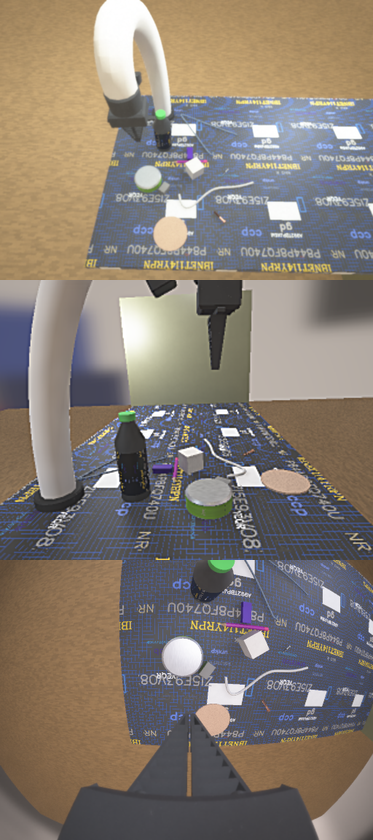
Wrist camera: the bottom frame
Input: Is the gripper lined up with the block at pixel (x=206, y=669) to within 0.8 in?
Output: no
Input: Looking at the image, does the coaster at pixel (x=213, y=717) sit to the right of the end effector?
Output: yes
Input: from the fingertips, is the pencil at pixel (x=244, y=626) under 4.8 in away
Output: no
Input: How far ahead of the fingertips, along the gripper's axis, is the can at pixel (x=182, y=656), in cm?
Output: Something like 21.2 cm.
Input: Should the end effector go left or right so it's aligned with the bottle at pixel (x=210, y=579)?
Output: Right, judging by the image.
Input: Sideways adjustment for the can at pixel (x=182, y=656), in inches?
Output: My estimate is 0.6 in left.
